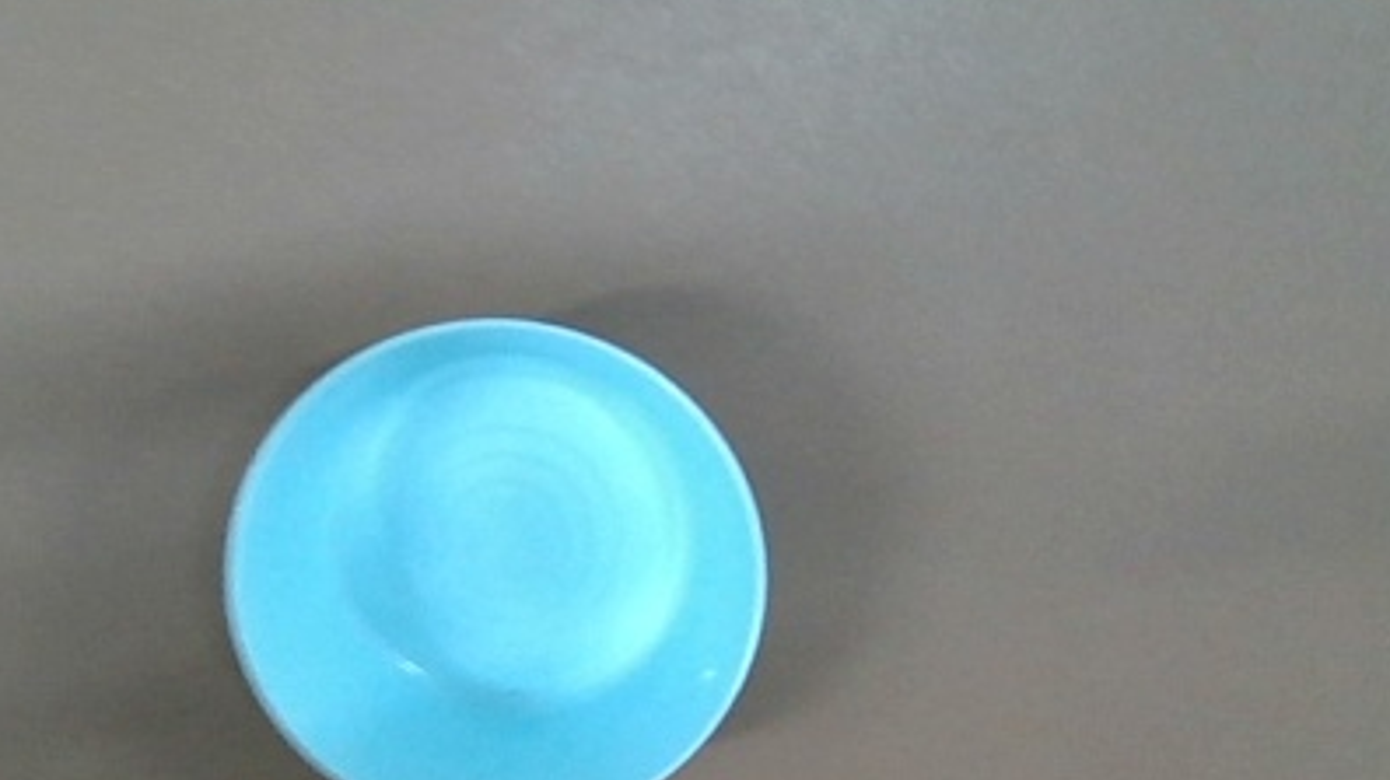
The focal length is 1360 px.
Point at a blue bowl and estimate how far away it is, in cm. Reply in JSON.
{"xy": [495, 536], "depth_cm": 34.7}
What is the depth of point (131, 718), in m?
0.36
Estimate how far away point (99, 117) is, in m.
0.32
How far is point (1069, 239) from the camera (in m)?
0.33
